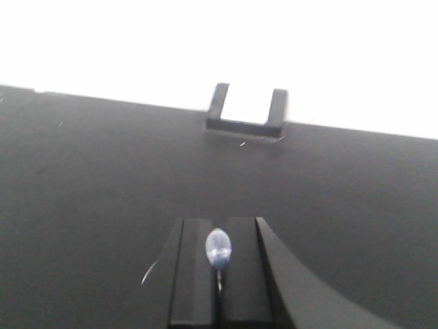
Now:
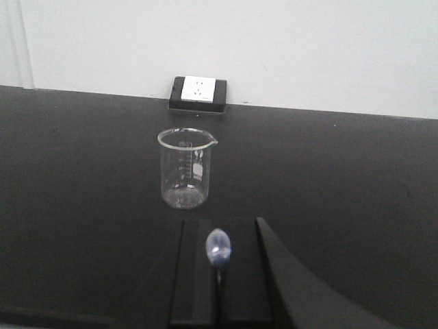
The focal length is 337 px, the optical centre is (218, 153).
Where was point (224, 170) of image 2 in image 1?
hidden
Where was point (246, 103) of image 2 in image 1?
[313, 121]
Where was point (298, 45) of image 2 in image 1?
[402, 42]
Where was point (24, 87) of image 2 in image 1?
[36, 89]
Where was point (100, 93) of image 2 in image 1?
[122, 101]
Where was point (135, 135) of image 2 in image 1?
[148, 185]
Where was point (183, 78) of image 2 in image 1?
[226, 86]
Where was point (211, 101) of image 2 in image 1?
[262, 123]
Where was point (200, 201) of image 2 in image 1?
out of view
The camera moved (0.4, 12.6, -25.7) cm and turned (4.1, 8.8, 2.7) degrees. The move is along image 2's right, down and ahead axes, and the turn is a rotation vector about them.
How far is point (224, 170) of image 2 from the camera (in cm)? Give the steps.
In image 1: hidden, so can't triangulate
Depth by eye ≈ 59.7 cm
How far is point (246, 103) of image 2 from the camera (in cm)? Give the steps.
In image 1: (313, 121)
Lens distortion: small
With the camera's turn undone = (313, 121) rotated by (-4.1, -8.8, -2.7) degrees = (258, 143)
Disparity in y = 143 - 103 = 40 px
Pixels from centre = 143 - 153 = -10 px
Depth = (focal length · move down - pixels from centre · move ahead) / disparity = (337 · 12.6 - (-10) · (-25.7)) / 40 = (4246.2 - 257) / 40 = 3989.2 / 40 = 99.7 cm
